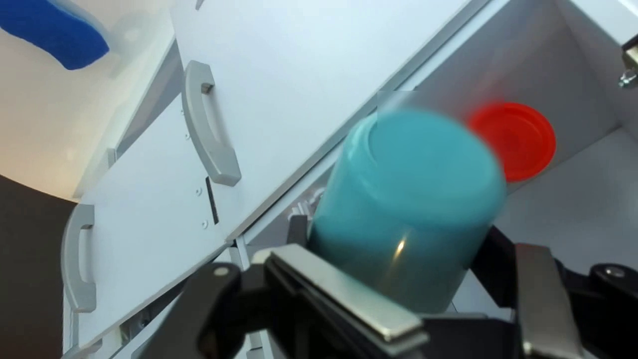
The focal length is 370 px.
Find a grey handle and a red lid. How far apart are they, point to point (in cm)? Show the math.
Grey handle: pixel (218, 157), depth ≈ 26.9 cm
Red lid: pixel (508, 123), depth ≈ 23.2 cm
Offset in the image plane ≈ 19.5 cm
Depth offset = 26.9 - 23.2 = 3.7 cm
Total distance = √(offset in the image plane² + depth offset²) = √(19.5² + 3.7²) = 19.8 cm
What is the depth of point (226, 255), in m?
0.280
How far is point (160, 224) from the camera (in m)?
0.345
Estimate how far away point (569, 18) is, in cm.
17.3
